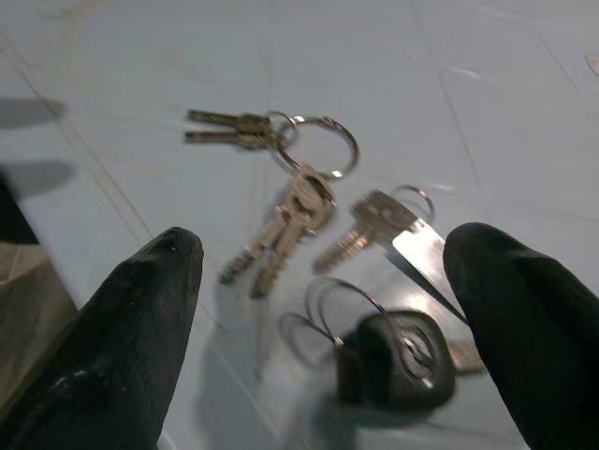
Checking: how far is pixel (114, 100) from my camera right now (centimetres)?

18.2

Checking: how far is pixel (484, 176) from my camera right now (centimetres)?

19.9

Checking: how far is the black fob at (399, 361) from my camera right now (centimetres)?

12.4

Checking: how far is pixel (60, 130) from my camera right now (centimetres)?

16.6

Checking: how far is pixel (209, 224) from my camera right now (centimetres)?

15.2

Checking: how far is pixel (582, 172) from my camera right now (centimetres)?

21.9

